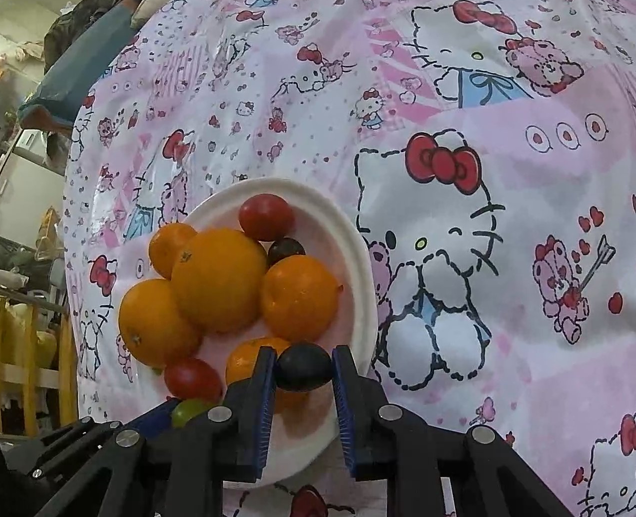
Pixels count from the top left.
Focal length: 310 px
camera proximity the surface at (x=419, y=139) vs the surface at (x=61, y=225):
the surface at (x=419, y=139)
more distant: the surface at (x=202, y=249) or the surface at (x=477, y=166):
the surface at (x=202, y=249)
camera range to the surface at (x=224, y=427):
6.8 centimeters
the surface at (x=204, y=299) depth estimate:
16.4 centimeters
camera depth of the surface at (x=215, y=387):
17.6 centimeters
